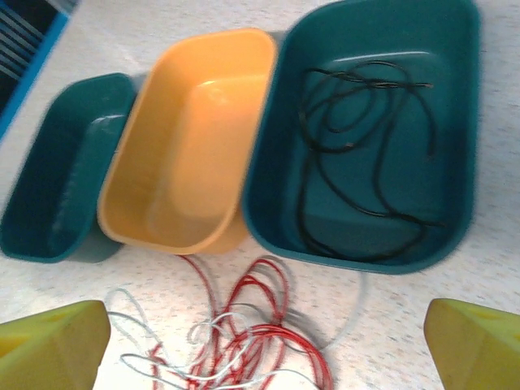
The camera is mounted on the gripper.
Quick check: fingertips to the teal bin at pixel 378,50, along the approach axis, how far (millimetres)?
290 millimetres more.
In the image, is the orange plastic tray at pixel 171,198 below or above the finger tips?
In the image, the orange plastic tray at pixel 171,198 is above the finger tips.
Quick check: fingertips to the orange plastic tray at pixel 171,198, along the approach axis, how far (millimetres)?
267 millimetres more.
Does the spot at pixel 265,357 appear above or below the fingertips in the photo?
The spot at pixel 265,357 appears below the fingertips in the photo.
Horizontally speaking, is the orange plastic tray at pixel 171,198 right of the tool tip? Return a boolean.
false
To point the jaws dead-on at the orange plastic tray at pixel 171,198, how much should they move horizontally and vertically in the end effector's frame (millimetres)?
Go 109 millimetres left and 94 millimetres down.
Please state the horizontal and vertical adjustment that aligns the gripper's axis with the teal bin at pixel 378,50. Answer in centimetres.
Shift 11.7 centimetres right and 6.5 centimetres up.
